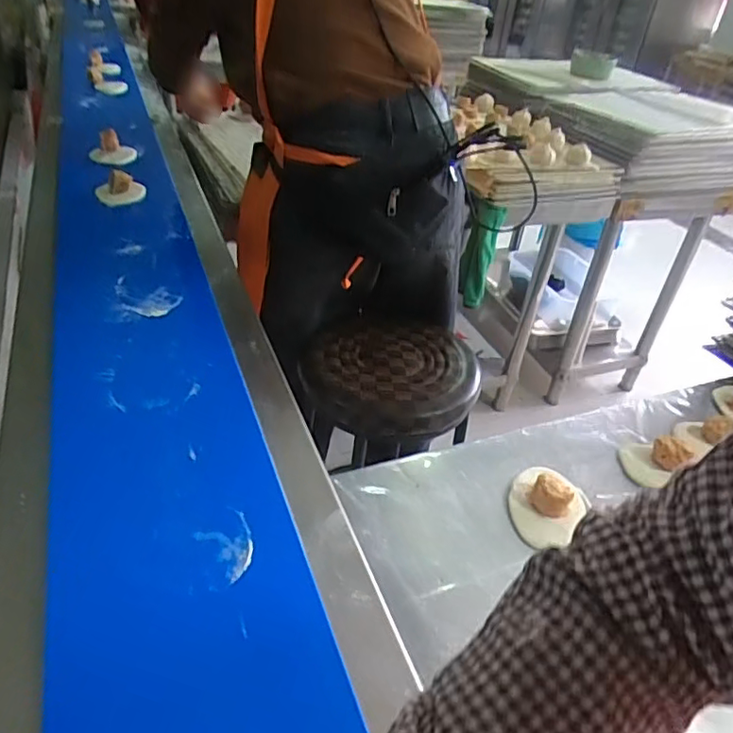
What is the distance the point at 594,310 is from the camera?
6.720 ft

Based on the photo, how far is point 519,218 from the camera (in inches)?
56.58

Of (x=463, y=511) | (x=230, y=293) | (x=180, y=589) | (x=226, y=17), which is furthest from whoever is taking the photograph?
(x=226, y=17)

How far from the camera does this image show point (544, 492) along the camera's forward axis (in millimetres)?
611

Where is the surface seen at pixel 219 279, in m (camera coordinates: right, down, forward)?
(-0.217, -0.129, 0.881)

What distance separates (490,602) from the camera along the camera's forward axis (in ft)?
1.756

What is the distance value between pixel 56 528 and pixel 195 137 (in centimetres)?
112.1

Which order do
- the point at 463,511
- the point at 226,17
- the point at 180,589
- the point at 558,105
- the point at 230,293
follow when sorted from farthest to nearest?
the point at 558,105 → the point at 226,17 → the point at 230,293 → the point at 463,511 → the point at 180,589

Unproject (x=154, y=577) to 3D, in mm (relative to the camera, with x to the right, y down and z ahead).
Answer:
(-173, 172, 486)

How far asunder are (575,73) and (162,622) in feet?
6.993

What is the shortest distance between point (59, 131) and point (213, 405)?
1.100m

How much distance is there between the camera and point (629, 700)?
0.880ft

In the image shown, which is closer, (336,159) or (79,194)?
(336,159)

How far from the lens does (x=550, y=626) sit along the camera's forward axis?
0.929 ft

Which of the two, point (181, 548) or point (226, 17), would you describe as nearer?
point (181, 548)

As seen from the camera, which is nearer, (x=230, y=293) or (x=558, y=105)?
(x=230, y=293)

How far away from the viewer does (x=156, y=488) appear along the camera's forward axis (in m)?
0.552

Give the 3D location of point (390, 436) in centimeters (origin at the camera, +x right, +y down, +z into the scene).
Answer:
(3.9, 11.4, 96.6)

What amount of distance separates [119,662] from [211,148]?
1159 mm

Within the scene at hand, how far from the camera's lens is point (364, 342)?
1092 mm

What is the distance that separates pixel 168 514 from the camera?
0.532 m

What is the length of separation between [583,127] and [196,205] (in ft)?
3.599

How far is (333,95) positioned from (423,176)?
18.6 centimetres
